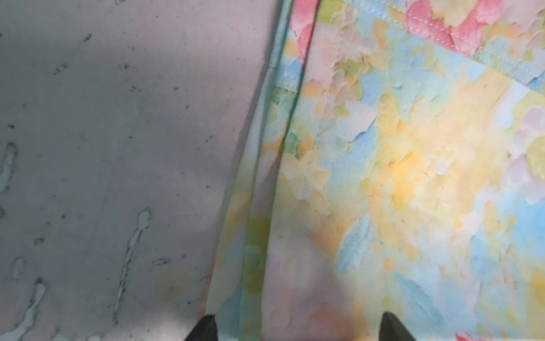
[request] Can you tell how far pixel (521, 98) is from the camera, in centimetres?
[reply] 12.3 cm
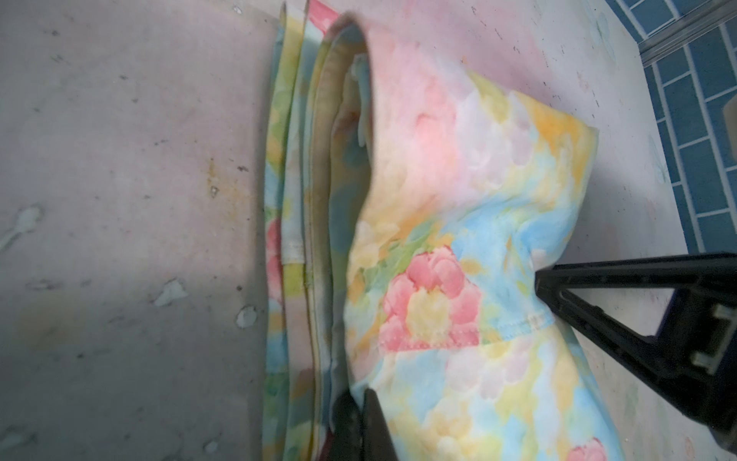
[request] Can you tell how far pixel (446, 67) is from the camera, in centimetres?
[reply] 7.7 cm
